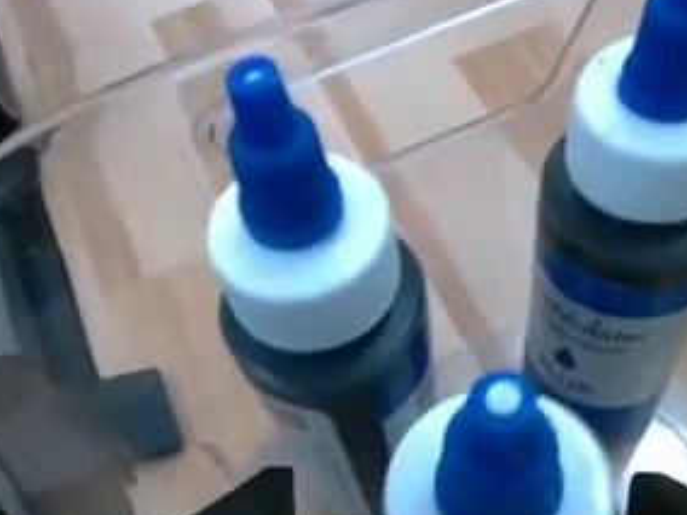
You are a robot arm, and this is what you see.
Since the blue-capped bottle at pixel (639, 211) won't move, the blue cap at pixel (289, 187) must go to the right in the image to meet it.
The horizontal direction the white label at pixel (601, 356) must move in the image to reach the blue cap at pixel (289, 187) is left.
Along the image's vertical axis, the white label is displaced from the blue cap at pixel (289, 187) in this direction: down.
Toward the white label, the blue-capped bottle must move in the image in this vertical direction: down.
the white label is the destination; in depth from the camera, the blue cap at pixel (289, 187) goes farther
